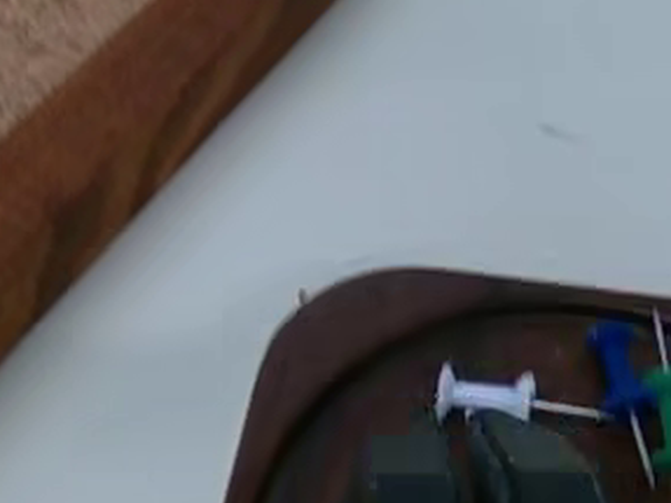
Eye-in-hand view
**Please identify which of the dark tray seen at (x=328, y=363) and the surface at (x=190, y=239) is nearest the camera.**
dark tray seen at (x=328, y=363)

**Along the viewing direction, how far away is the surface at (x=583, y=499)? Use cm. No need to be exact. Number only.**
7

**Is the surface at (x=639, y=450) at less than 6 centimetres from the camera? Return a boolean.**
false

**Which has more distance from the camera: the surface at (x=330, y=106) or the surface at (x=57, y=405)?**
surface at (x=330, y=106)

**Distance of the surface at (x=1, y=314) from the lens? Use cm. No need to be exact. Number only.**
14

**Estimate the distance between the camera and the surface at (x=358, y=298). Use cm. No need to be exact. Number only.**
14

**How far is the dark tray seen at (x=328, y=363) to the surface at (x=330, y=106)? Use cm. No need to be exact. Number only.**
6

